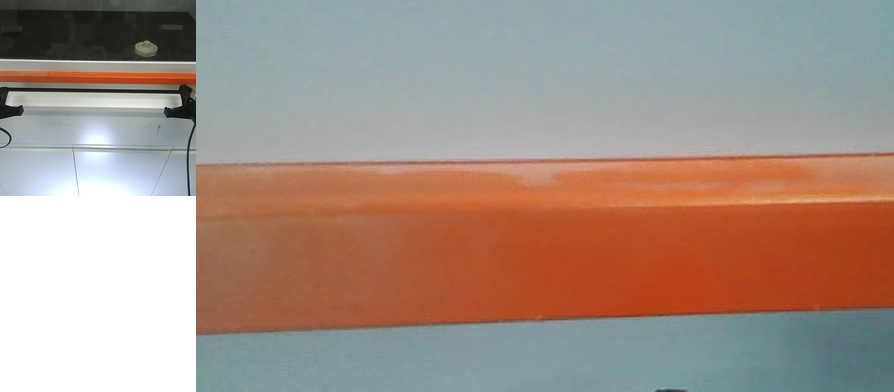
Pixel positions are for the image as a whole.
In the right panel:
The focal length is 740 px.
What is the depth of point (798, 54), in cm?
13.6
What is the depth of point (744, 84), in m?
0.14
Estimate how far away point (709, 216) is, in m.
0.13
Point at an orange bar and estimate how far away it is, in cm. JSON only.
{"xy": [664, 239], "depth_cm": 12.8}
